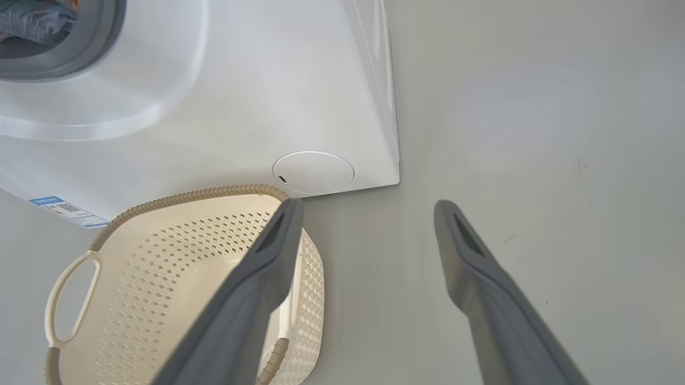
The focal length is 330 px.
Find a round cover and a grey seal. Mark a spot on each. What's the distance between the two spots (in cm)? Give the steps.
Round cover: pixel (313, 172), depth ~ 42.0 cm
Grey seal: pixel (108, 13), depth ~ 25.9 cm
Offset in the image plane ~ 19.9 cm
Depth offset = 42.0 - 25.9 = 16.1 cm
Distance = sqrt(offset in the image plane**2 + depth offset**2) = sqrt(19.9**2 + 16.1**2) = 25.6 cm
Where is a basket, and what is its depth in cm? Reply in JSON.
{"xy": [162, 263], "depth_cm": 44.1}
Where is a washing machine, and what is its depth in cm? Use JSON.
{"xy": [250, 47], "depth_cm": 26.8}
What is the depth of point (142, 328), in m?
0.41
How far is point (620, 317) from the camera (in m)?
0.31
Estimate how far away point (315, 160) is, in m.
0.40
